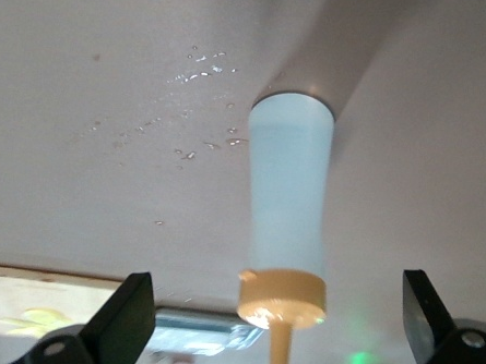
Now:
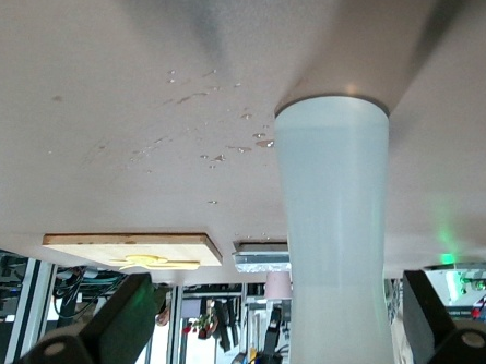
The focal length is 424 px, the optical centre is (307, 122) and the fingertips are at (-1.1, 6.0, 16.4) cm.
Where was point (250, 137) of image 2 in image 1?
[224, 132]
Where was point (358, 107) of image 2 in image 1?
[315, 107]
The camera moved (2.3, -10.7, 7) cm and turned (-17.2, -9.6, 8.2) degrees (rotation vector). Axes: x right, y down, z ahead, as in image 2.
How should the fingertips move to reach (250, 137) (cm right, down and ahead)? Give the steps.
In image 1: (224, 132)
Lens distortion: small
Corrected for the turn = (224, 132) rotated by (17.2, 9.6, -8.2) degrees = (288, 10)
Shift in y = 10 - 137 = -127 px
Pixels from centre = 10 - 122 = -112 px
Depth = (focal length · move down - pixels from centre · move ahead) / shift = (424 · (-10.7) - (-112) · 7) / (-127) = (-4536.8 - (-784)) / (-127) = -3752.8 / (-127) = 29.5 cm
Right of the camera = (x - centre x) · depth / focal length = (250 - 307) · 29.5 / 424 = -4.0 cm
Down from the camera = (y - centre y) · depth / focal length = (137 - 122) · 29.5 / 424 = 1.0 cm
Offset = (right, down, depth) - fingertips = (-4.0, 1.0, 29.5) - (-1.1, 6.0, 16.4) = (-2.9, -5.0, 13.1) cm
Is that point where the fingertips would close? no
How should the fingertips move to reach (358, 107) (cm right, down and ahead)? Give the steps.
In image 1: (315, 107)
Lens distortion: small
Corrected for the turn = (315, 107) rotated by (17.2, 9.6, -8.2) degrees = (378, -34)
Shift in y = -34 - 107 = -141 px
Pixels from centre = -34 - 122 = -156 px
Depth = (focal length · move down - pixels from centre · move ahead) / shift = (424 · (-10.7) - (-156) · 7) / (-141) = (-4536.8 - (-1092)) / (-141) = -3444.8 / (-141) = 24.4 cm
Right of the camera = (x - centre x) · depth / focal length = (358 - 307) · 24.4 / 424 = 2.9 cm
Down from the camera = (y - centre y) · depth / focal length = (107 - 122) · 24.4 / 424 = -0.9 cm
Offset = (right, down, depth) - fingertips = (2.9, -0.9, 24.4) - (-1.1, 6.0, 16.4) = (4.0, -6.9, 8.0) cm
Is that point where the fingertips would close? no
